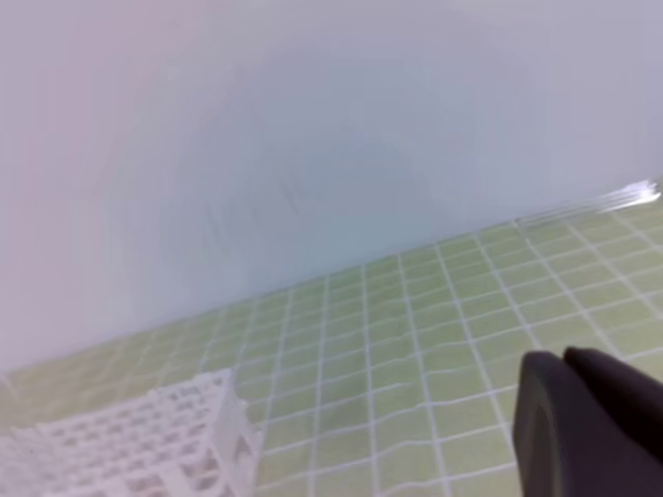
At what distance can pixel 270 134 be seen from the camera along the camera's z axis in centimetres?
74.5

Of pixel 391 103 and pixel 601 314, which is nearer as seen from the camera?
pixel 601 314

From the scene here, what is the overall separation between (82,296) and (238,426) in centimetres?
46.3

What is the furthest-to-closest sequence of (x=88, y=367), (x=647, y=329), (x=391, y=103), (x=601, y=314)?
(x=88, y=367), (x=391, y=103), (x=601, y=314), (x=647, y=329)

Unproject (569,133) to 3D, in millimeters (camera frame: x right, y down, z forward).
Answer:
(281, -151, 719)

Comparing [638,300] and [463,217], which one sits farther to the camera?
[463,217]

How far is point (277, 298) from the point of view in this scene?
31.30 inches

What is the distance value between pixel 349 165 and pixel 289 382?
11.46 inches

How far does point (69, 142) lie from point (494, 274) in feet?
1.715

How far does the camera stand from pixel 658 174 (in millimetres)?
721

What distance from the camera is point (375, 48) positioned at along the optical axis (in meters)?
0.699

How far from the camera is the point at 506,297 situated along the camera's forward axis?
589 mm

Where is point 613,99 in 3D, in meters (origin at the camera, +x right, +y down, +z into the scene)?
(0.322, -0.183, 0.699)

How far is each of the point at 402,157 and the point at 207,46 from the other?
0.839ft

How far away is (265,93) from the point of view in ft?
2.388

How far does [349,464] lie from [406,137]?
0.414m

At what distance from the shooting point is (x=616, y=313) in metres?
0.504

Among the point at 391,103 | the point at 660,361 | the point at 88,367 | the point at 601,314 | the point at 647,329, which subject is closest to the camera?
the point at 660,361

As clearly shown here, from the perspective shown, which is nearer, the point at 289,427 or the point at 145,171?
the point at 289,427

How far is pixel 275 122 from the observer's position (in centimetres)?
74.0

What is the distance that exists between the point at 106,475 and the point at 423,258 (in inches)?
17.25

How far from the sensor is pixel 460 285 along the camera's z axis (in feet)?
2.115

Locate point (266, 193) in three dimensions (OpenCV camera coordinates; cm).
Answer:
(-6.7, -9.0, 77.6)
